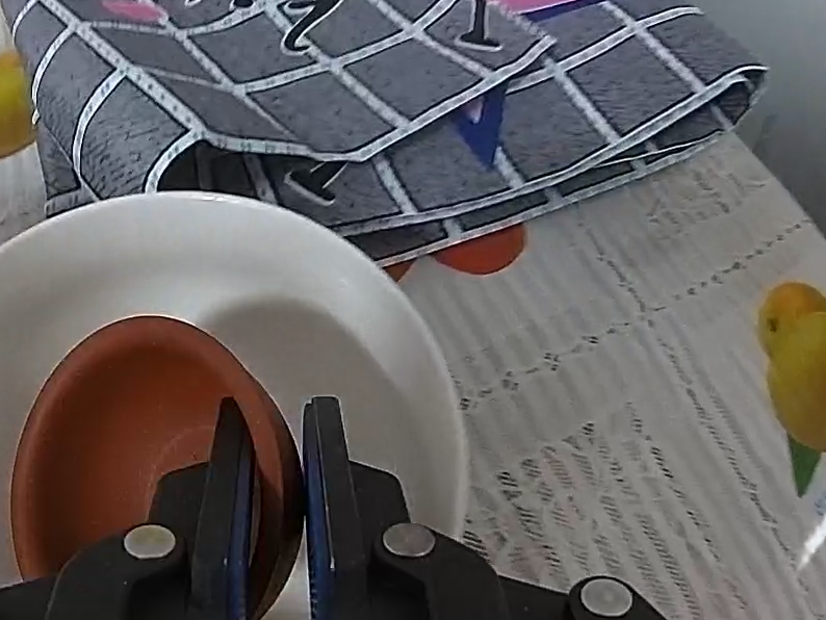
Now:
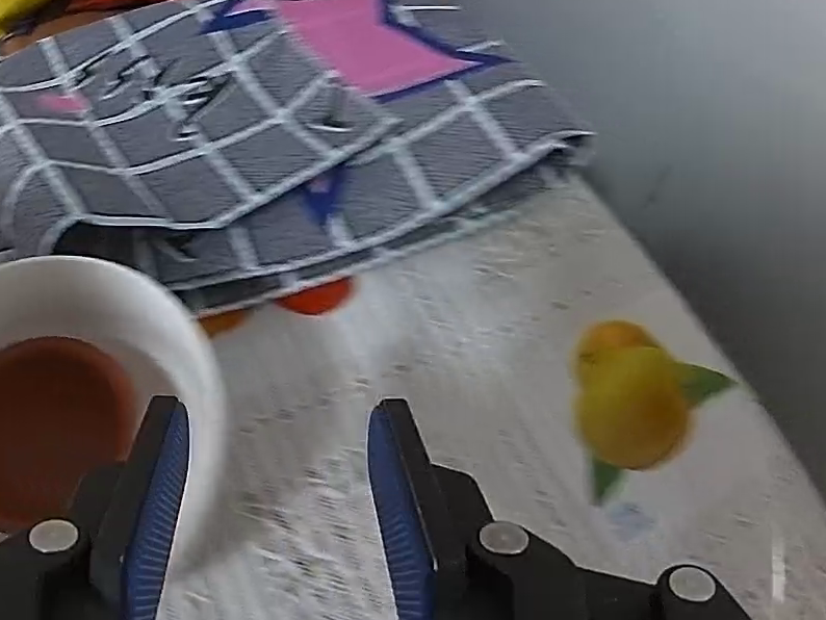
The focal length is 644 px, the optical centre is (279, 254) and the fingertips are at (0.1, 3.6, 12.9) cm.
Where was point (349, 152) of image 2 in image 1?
[507, 74]
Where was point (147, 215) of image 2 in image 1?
[279, 140]
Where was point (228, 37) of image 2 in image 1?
out of view
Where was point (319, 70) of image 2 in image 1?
out of view
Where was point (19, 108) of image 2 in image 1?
[81, 13]
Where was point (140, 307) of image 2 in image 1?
[305, 255]
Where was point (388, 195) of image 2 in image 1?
[559, 127]
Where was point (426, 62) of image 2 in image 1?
out of view
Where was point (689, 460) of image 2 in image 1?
out of view
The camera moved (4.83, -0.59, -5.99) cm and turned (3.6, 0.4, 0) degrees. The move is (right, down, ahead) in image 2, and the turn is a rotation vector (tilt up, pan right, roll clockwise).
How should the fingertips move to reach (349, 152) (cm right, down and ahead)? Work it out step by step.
Match in image 1: (507, 74)
Lens distortion: too large to triangulate
Depth ~ 26.9 cm
Right of the camera = (x - centre x) * depth / focal length = (349 - 279) * 26.9 / 644 = 2.9 cm
Down from the camera = (y - centre y) * depth / focal length = (152 - 254) * 26.9 / 644 = -4.3 cm
From the fingertips = (right, down, depth) - fingertips = (2.9, -4.3, 26.9) - (0.1, 3.6, 12.9) = (2.8, -7.9, 14.0) cm
Between the fingers? no
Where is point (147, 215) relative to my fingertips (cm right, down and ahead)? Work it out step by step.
Match in image 1: (279, 140)
Lens distortion: small
With the camera's turn undone = (279, 140) rotated by (-3.6, -0.4, 0) degrees = (275, 181)
Parallax in x = 275 - 147 = 128 px
Pixels from centre = 275 - 279 = -4 px
Depth = (focal length * move right - pixels from centre * move ahead) / parallax = (644 * 4.83 - (-4) * (-5.99)) / 128 = (3110.52 - 23.96) / 128 = 3086.56 / 128 = 24.1 cm
Right of the camera = (x - centre x) * depth / focal length = (147 - 279) * 24.1 / 644 = -4.9 cm
Down from the camera = (y - centre y) * depth / focal length = (215 - 254) * 24.1 / 644 = -1.5 cm
From the fingertips = (right, down, depth) - fingertips = (-4.9, -1.5, 24.1) - (0.1, 3.6, 12.9) = (-5.0, -5.1, 11.2) cm
Between the fingers? no
